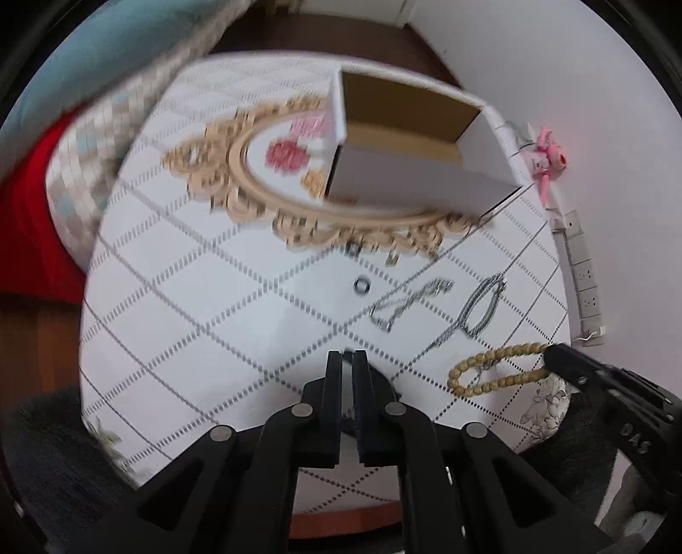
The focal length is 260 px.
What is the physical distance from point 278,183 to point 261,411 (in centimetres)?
18.6

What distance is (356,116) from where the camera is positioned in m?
0.24

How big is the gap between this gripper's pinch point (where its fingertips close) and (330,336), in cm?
6.1

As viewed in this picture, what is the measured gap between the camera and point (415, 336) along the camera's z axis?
20.5 cm

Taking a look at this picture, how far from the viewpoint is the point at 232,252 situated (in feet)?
0.62

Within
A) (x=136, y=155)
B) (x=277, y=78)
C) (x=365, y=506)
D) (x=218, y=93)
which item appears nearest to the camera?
(x=365, y=506)

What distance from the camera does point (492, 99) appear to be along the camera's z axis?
0.79m

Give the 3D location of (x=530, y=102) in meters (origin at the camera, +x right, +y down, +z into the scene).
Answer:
(0.702, -0.698, 0.593)

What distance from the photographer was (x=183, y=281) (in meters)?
0.18

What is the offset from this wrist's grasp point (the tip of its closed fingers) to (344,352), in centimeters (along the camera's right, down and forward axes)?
(0.1, 1.2, 5.8)

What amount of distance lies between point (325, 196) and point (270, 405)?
0.567 ft

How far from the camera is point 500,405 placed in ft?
0.68

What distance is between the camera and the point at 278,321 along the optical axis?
186 mm

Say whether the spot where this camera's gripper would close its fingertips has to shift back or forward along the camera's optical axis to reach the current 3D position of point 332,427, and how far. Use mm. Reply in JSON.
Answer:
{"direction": "back", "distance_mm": 55}

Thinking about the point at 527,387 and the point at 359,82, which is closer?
the point at 359,82

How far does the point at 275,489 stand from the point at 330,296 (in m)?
0.16

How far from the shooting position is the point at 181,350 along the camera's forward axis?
0.16 m

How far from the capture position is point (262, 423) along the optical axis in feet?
0.54

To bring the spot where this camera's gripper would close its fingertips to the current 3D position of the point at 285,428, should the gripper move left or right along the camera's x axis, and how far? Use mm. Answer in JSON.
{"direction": "left", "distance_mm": 17}

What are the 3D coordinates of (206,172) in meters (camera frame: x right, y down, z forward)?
(-0.125, -0.108, 0.200)

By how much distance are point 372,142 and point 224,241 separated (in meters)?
0.18

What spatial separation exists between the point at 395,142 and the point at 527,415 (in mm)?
337

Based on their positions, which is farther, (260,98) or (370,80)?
(260,98)

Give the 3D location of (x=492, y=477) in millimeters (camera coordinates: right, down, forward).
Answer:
(39, 49, 46)

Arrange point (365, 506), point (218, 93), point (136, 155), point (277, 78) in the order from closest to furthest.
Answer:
point (365, 506), point (136, 155), point (218, 93), point (277, 78)

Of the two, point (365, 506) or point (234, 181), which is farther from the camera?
point (234, 181)

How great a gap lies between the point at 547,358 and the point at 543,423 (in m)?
0.18
